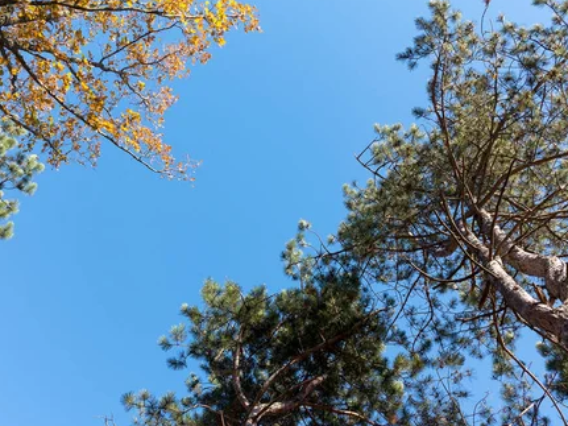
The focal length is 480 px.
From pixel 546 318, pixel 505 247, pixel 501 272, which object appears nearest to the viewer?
pixel 546 318

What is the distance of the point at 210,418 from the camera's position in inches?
238

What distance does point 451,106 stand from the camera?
249 inches

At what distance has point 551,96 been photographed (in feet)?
19.0

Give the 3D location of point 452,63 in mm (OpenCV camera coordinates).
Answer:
(2222, -1959, 6465)

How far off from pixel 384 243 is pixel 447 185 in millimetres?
1205

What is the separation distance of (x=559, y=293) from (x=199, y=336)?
4.39m

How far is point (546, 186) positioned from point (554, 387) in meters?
2.53

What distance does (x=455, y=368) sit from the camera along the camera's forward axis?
6.35m

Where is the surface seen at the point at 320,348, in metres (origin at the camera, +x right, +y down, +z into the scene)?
(0.49, 1.80, 6.34)

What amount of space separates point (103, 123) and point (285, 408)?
12.7 feet

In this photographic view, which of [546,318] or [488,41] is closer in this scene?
[546,318]

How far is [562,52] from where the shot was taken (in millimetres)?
5871

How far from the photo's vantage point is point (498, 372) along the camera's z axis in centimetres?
642

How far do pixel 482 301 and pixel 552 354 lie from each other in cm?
154

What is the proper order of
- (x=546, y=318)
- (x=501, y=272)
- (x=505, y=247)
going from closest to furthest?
(x=546, y=318) < (x=501, y=272) < (x=505, y=247)

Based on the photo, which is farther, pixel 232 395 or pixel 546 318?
pixel 232 395

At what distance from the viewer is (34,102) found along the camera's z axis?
19.3 feet

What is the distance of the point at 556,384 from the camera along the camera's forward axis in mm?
5560

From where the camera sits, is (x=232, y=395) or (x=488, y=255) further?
(x=232, y=395)

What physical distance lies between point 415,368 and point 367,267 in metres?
1.49

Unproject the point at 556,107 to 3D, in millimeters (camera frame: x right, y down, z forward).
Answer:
(3105, -1196, 5616)

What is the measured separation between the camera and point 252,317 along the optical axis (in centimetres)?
649
